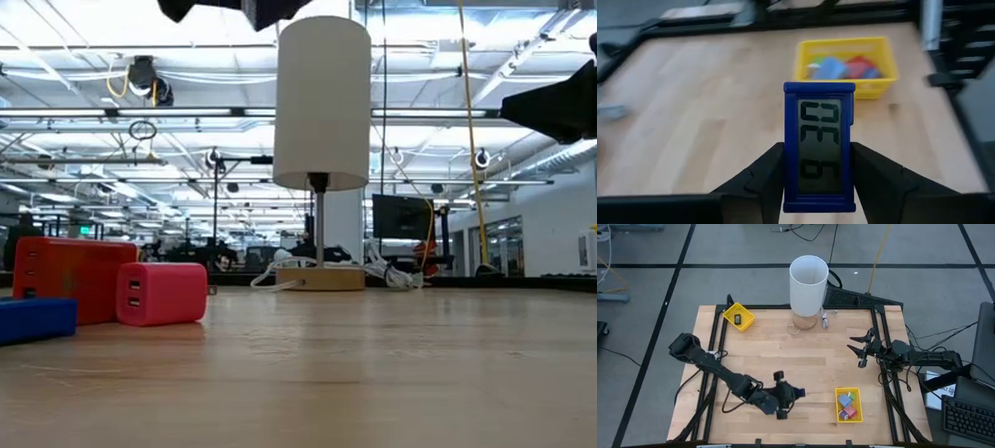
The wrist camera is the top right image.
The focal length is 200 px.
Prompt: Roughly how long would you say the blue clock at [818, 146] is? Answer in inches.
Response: 2.4 in

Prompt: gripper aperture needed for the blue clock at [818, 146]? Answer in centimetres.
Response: 3.2 cm

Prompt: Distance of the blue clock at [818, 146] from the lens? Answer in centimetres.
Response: 9.8 cm

